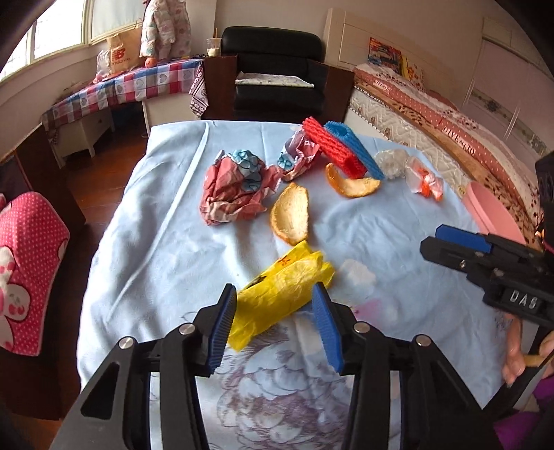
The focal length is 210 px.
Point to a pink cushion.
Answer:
(24, 270)

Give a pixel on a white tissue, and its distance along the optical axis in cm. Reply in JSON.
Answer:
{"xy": [356, 273], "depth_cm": 17.6}

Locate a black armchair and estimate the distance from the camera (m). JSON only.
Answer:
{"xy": [277, 69], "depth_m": 1.254}

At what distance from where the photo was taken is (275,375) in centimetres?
12.0

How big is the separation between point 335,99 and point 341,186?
1249mm

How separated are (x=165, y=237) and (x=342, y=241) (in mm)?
166

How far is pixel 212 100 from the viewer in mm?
1031

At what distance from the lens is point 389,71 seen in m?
1.113

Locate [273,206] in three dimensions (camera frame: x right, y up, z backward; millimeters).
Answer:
(-2, 27, -203)

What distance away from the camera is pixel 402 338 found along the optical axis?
0.461 feet

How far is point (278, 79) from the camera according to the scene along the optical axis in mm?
1103

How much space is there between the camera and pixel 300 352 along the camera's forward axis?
0.132 meters

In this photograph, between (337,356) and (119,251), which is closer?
(337,356)

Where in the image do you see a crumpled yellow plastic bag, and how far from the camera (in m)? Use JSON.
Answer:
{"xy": [280, 294], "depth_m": 0.135}

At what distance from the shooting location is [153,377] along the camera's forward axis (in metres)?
0.103

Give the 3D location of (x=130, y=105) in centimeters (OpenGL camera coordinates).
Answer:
(-123.5, 110.3, -124.1)

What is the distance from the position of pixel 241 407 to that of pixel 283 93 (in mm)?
1341

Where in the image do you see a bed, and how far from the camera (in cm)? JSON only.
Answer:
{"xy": [432, 125], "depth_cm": 65.7}

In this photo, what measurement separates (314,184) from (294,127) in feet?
0.456

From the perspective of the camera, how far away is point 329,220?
214 millimetres

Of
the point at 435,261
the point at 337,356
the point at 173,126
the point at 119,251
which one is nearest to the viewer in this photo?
the point at 337,356

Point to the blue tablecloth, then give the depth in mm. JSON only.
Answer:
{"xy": [166, 242], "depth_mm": 175}

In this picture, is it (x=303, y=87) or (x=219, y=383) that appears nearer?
(x=219, y=383)
